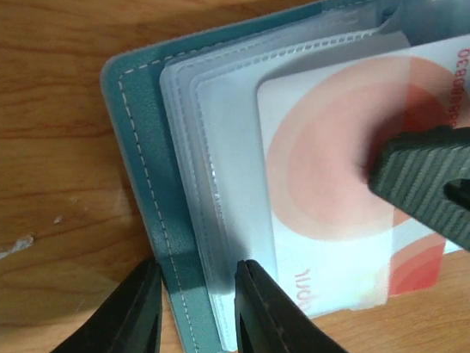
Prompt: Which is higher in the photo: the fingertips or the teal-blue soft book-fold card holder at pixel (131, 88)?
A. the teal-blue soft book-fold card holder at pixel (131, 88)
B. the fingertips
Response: A.

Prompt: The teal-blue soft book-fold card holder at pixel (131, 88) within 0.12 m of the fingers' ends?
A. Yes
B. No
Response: A.

